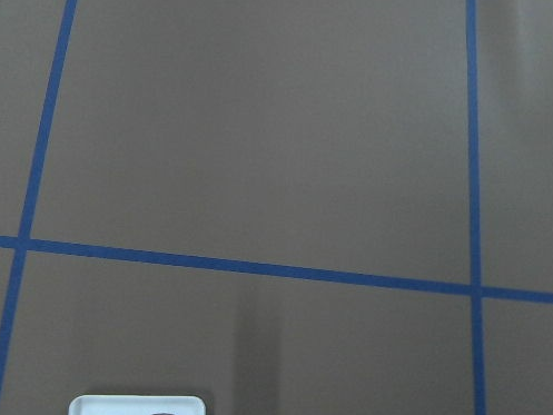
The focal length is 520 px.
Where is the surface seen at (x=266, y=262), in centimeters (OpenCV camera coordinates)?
(-0.9, 4.8, 45.4)

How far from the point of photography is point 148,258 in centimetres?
44.0

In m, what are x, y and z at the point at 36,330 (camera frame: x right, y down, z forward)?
(-0.196, 0.101, 0.414)

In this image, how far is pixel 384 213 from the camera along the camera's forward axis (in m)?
0.48

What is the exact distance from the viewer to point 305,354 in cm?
44.1

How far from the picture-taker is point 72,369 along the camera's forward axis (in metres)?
0.41

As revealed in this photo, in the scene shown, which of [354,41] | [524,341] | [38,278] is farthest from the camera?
[354,41]

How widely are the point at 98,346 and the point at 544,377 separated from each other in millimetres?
385

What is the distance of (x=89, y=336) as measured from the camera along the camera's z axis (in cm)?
41.9

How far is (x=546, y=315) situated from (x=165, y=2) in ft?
1.51

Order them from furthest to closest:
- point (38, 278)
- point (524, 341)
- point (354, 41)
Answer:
point (354, 41) > point (524, 341) > point (38, 278)

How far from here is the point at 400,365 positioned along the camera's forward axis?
1.480 ft

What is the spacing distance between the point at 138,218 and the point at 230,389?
0.16 m

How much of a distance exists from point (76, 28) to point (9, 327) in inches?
10.89

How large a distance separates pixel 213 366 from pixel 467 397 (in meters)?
0.22

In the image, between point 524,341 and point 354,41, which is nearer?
point 524,341

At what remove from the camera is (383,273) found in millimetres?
467

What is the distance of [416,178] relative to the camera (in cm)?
49.3

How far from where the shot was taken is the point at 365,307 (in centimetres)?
45.8

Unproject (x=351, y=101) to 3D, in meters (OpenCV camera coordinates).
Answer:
(0.072, -0.102, 0.501)

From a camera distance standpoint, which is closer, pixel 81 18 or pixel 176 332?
pixel 176 332

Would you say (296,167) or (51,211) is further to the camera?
(296,167)

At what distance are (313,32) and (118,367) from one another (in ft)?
1.18
